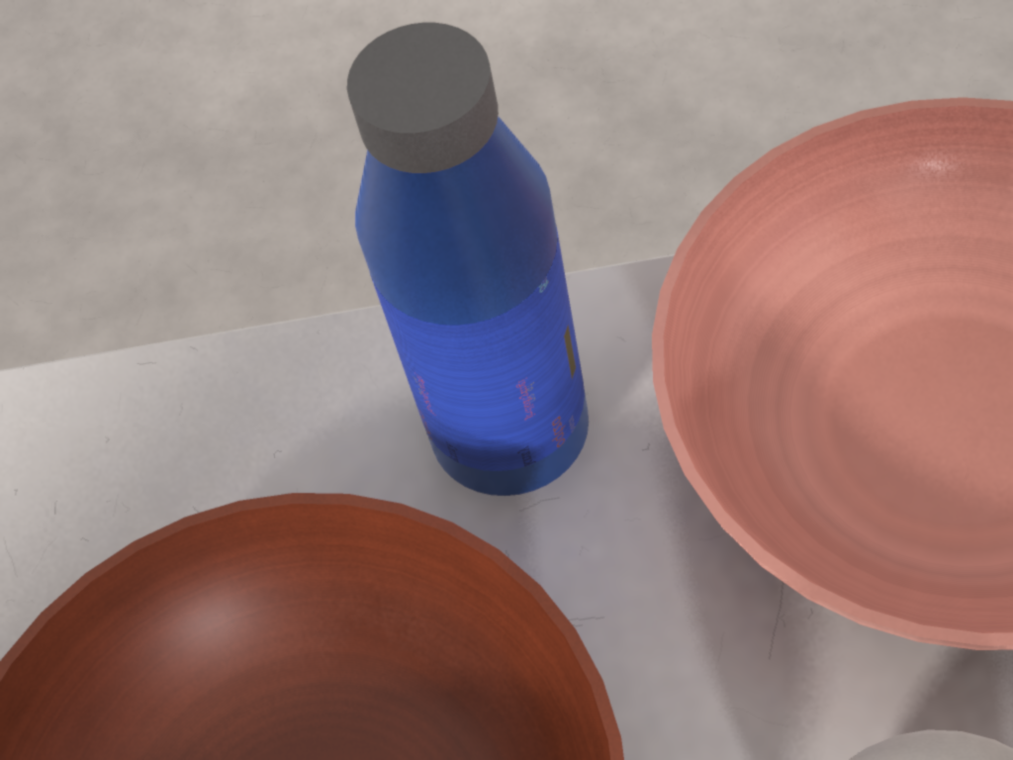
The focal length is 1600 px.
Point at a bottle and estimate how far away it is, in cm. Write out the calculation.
Position in the image: (466, 262)
Edge pixels: (375, 289), (556, 229)
Apparent span = sqrt((556 - 375)^2 + (289 - 229)^2) = 191 px
Actual span: about 4.4 cm
Distance from the camera = focal length * actual span / apparent span = 1600 * 4.4 / 191 = 36.9 cm
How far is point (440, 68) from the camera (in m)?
0.330
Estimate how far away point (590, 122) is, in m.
1.462
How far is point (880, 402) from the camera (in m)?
0.438
